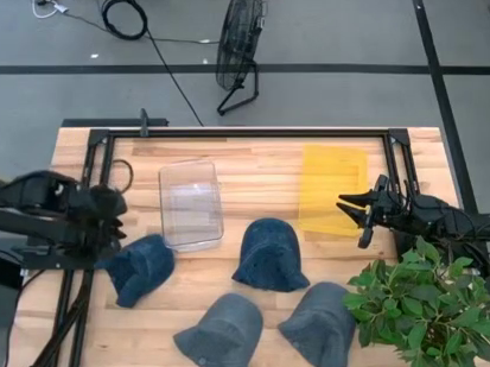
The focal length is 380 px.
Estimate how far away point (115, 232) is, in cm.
84.9
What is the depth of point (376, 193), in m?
0.904
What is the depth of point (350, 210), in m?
0.899
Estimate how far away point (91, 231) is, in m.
0.824
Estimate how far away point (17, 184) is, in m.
0.700
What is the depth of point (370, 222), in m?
0.887
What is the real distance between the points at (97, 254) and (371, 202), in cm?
63.6
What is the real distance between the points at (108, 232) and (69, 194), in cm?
14.0
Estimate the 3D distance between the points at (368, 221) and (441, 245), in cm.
19.4
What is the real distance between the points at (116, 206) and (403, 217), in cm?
64.1
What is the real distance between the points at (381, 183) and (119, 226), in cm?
64.5
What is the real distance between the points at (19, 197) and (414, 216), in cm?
78.2
